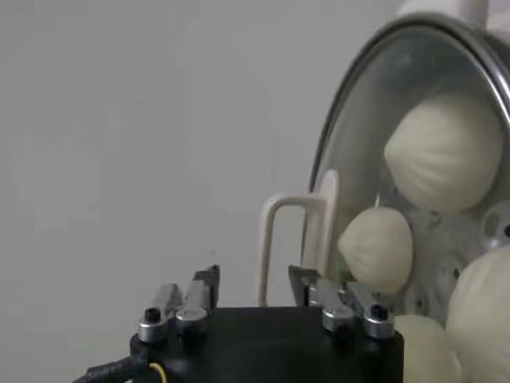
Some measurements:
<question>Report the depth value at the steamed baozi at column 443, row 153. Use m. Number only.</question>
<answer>0.210</answer>
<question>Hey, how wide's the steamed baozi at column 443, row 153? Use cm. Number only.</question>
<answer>6.6</answer>
